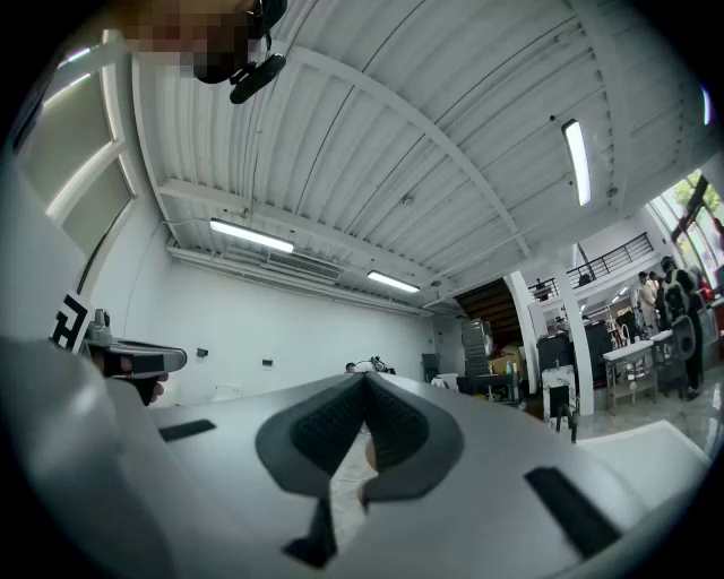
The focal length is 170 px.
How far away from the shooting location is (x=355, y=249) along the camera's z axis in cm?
255.6

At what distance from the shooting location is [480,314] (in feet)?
13.939

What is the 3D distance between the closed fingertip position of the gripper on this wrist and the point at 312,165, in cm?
205.7

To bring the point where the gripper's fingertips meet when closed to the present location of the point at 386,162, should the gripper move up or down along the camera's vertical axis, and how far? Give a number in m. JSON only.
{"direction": "up", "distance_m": 1.365}

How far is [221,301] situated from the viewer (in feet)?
8.648

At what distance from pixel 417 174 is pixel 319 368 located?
11.767 ft

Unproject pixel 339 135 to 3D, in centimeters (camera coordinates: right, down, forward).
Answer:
(-24.0, -143.8, 126.2)

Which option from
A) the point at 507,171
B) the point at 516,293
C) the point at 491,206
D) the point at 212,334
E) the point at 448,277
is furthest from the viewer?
the point at 448,277

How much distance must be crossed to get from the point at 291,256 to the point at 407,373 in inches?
162.03

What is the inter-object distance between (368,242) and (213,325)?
3.101m

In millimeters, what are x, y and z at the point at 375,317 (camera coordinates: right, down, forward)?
(242, 725, 4430)

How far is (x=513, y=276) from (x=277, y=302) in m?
5.080

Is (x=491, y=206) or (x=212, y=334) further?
(x=212, y=334)

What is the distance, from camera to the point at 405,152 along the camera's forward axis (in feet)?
4.607

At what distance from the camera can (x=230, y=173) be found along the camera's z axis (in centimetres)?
149.0

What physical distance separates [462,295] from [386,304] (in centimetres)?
210.4

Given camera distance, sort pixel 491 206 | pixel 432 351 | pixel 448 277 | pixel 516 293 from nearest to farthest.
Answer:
pixel 491 206 → pixel 516 293 → pixel 448 277 → pixel 432 351

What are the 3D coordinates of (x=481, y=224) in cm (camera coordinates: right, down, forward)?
(174.0, -98.2, 220.1)

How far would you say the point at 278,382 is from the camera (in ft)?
8.874

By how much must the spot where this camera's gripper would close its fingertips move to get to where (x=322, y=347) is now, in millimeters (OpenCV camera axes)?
(-886, 1164, 3307)

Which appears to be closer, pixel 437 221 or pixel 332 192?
pixel 332 192

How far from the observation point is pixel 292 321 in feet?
10.721

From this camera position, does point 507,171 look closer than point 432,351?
Yes

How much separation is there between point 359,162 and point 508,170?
5.584ft

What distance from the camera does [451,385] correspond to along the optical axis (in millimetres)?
3106

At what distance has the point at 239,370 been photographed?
2.412 meters

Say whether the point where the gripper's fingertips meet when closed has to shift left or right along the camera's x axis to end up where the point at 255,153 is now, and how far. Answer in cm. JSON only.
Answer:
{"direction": "left", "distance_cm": 101.0}
